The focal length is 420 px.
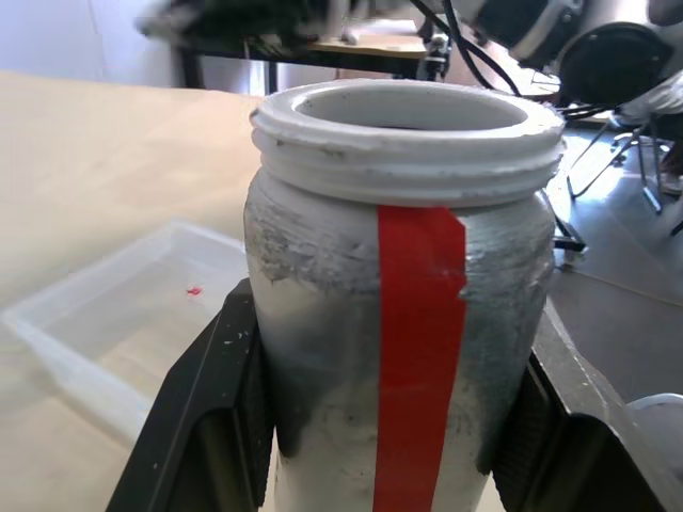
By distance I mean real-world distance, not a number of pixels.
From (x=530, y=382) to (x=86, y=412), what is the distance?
0.226 m

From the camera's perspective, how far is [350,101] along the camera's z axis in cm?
7.3

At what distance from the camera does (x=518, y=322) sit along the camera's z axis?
0.057 meters

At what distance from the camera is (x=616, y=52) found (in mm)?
266

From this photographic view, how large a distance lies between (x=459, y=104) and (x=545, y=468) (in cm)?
5.9

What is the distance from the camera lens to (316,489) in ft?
0.239

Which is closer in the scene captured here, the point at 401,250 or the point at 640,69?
the point at 401,250

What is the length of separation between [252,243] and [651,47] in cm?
31.5

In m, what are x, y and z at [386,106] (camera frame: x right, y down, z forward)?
(0.008, -0.027, 0.074)

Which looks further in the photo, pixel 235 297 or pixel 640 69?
pixel 640 69

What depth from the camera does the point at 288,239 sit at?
0.057m

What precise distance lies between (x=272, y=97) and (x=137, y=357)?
219mm

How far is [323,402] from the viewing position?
6.2 cm

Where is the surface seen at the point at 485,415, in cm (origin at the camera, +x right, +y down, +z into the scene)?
(2.1, 2.3, 6.2)

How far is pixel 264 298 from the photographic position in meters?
0.062

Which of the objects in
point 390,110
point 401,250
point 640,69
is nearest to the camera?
point 401,250

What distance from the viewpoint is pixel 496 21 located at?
0.283 meters

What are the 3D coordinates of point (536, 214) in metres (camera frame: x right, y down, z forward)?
(0.027, -0.006, 0.059)

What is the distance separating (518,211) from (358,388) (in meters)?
0.033

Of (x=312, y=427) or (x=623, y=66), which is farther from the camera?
(x=623, y=66)

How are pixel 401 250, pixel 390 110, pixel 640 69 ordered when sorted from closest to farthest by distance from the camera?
pixel 401 250, pixel 390 110, pixel 640 69

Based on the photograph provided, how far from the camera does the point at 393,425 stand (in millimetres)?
60

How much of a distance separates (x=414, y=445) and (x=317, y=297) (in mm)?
27
